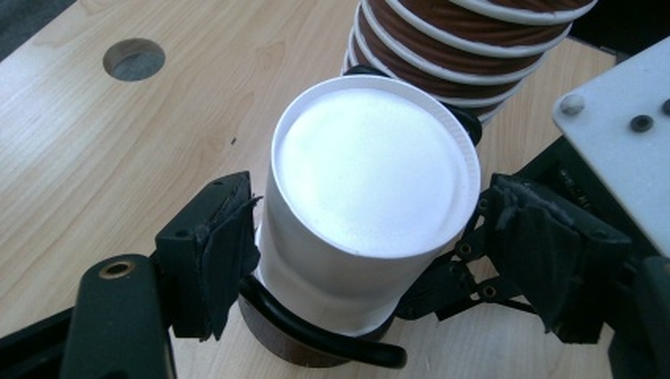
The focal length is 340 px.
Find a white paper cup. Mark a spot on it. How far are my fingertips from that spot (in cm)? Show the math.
Where the fingertips would meet: pixel (364, 212), depth ≈ 11.4 cm
White paper cup: pixel (373, 190), depth ≈ 8.6 cm
Ahead = object depth - fingertip depth = 8.6 - 11.4 = -2.8 cm
Right of the fingertips ≈ 0.0 cm
Down from the fingertips ≈ -0.7 cm
Straight-line distance = sqrt(ahead^2 + right^2 + down^2) = sqrt((-2.8)^2 + 0.0^2 + (-0.7)^2) = 2.9 cm
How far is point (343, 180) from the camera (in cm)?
8.7
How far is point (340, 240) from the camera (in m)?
0.079
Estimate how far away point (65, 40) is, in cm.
29.3
